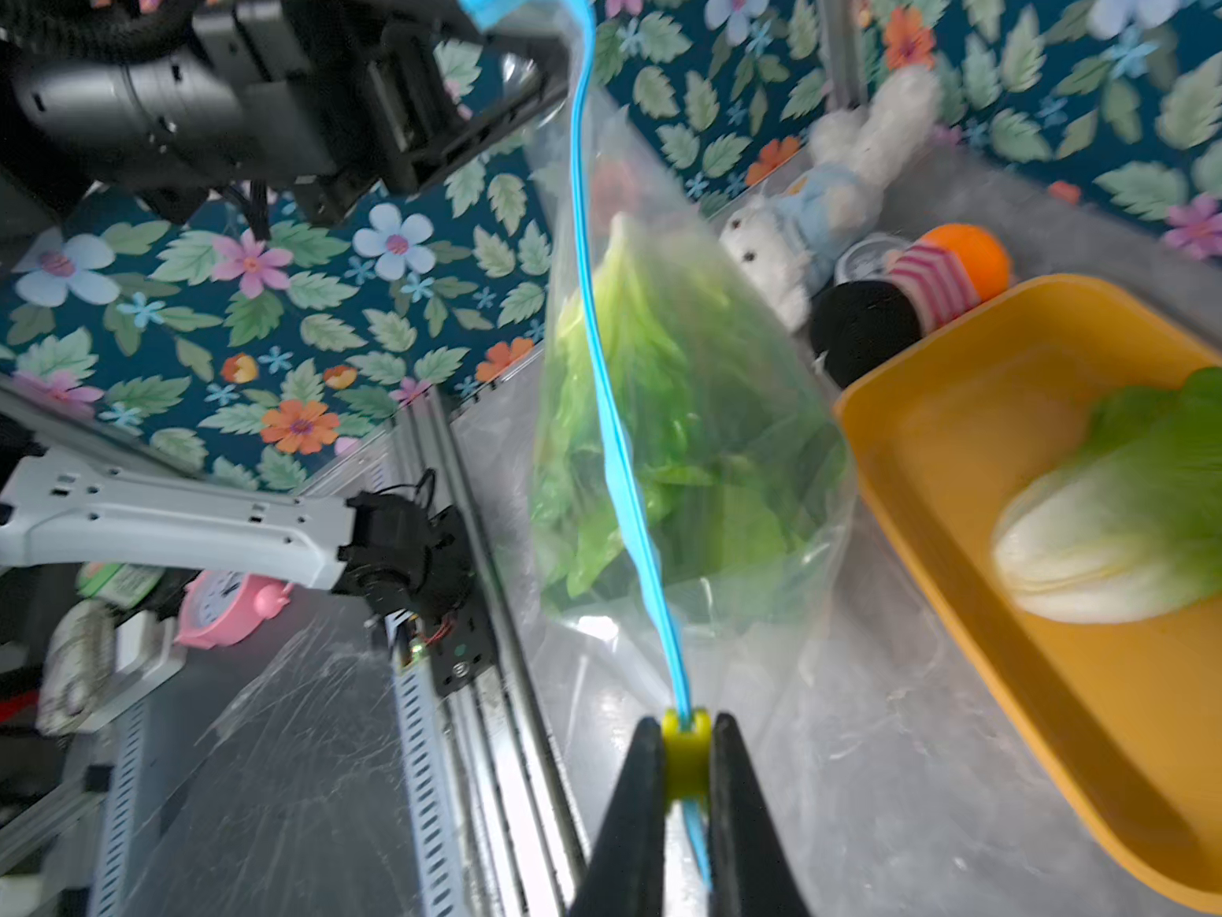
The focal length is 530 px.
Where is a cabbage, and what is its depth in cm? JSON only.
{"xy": [1184, 510], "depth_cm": 30.7}
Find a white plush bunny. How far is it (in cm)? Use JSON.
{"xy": [785, 238], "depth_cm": 54.1}
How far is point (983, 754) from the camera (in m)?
0.362
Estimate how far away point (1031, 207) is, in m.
0.566
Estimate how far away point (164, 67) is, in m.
0.186
